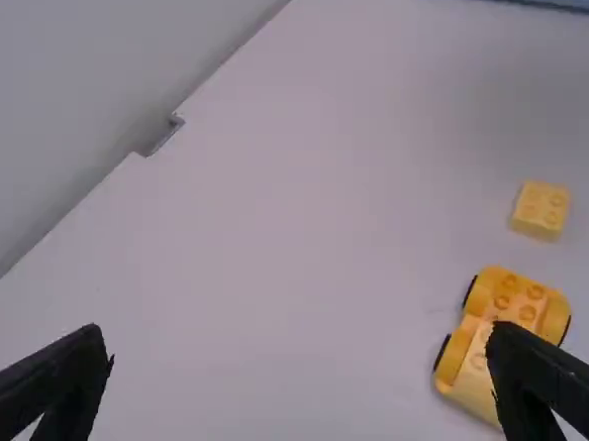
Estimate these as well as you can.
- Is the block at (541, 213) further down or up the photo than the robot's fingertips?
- up
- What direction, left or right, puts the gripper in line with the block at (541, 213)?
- right
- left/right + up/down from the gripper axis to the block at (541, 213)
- right 17.9 centimeters, down 6.1 centimeters
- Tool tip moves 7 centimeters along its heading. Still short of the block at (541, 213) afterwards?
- yes
